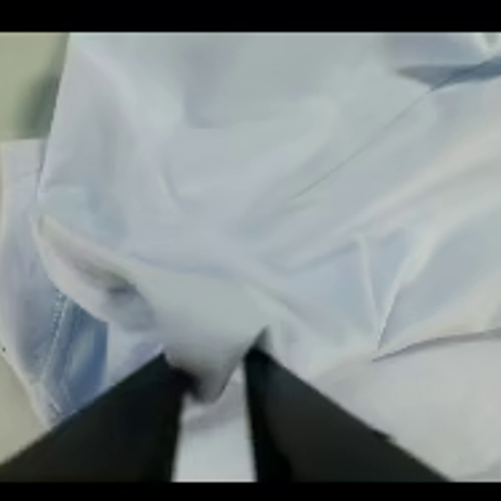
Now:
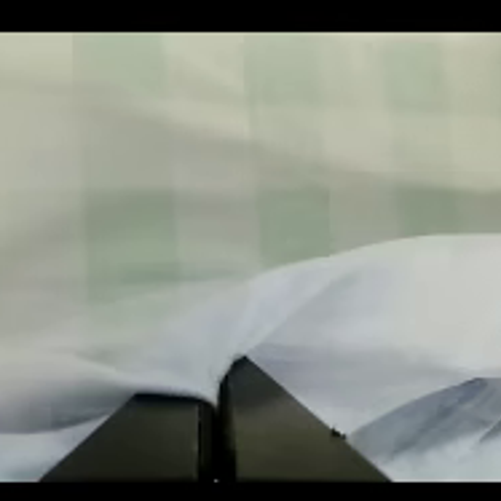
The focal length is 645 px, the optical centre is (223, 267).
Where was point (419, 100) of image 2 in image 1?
out of view
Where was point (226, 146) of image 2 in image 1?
out of view
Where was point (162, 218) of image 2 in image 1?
out of view
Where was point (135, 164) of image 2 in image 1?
out of view
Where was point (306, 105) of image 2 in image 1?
out of view
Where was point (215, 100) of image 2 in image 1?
out of view
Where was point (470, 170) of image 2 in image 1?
out of view
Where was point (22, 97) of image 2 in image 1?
out of view
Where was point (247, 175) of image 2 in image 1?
out of view
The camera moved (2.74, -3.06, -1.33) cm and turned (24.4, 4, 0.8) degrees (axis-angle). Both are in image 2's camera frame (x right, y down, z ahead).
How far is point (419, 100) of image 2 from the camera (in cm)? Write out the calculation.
Match in image 1: out of view, so can't triangulate
Depth ≈ 31.6 cm
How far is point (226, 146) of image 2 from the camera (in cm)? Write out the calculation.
Match in image 1: out of view, so can't triangulate
Depth ≈ 27.5 cm
